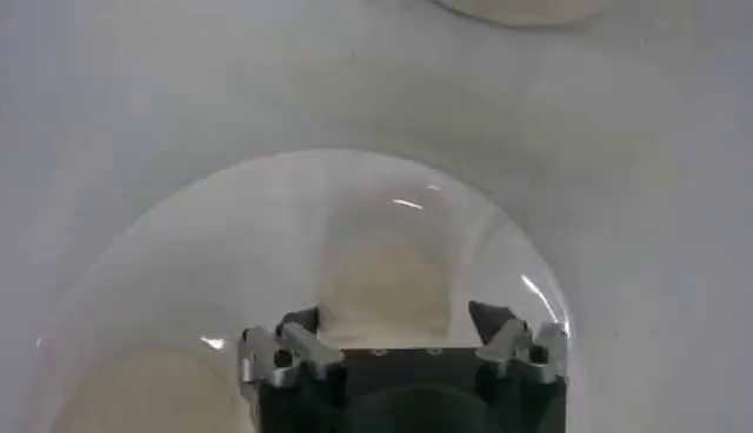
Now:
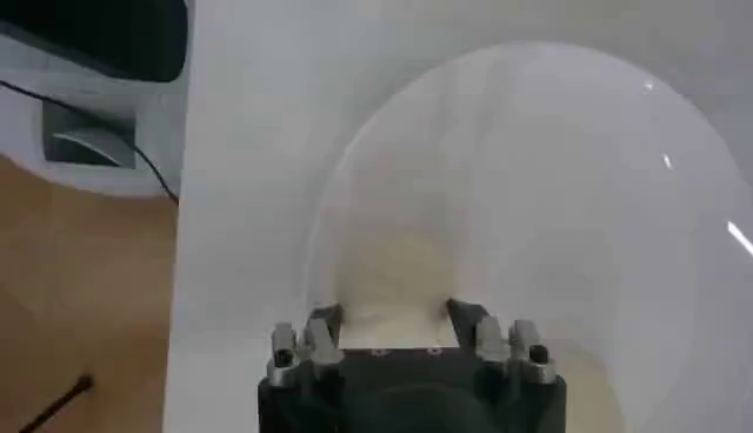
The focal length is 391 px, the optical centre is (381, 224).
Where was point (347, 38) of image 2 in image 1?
[141, 105]
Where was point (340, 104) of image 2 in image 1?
[123, 185]
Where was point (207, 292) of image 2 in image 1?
out of view
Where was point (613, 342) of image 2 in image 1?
out of view
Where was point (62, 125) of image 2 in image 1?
out of view
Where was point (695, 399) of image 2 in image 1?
out of view
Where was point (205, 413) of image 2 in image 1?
out of view
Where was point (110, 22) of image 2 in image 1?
out of view
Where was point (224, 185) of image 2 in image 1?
out of view
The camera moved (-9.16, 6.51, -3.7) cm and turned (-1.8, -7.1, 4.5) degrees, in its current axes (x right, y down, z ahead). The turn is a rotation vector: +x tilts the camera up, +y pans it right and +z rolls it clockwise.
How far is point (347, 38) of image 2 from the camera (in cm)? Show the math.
Match in image 1: (141, 105)
Lens distortion: small
Corrected for the turn = (141, 105) rotated by (1.8, 7.1, -4.5) degrees = (193, 116)
Parallax in x = 193 − 347 = -154 px
Pixels from centre = 193 − 381 = -188 px
Depth = (focal length × move right − pixels from centre × move ahead) ÷ parallax = (391 × (-9.16) − (-188) × (-3.7)) ÷ (-154) = (-3581.56 − 695.6) ÷ (-154) = -4277.16 ÷ (-154) = 27.8 cm
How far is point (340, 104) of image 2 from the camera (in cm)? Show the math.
Match in image 1: (123, 185)
Lens distortion: small
Corrected for the turn = (123, 185) rotated by (1.8, 7.1, -4.5) degrees = (184, 193)
Parallax in x = 184 − 340 = -156 px
Pixels from centre = 184 − 381 = -197 px
Depth = (focal length × move right − pixels from centre × move ahead) ÷ parallax = (391 × (-9.16) − (-197) × (-3.7)) ÷ (-156) = (-3581.56 − 728.9) ÷ (-156) = -4310.46 ÷ (-156) = 27.6 cm
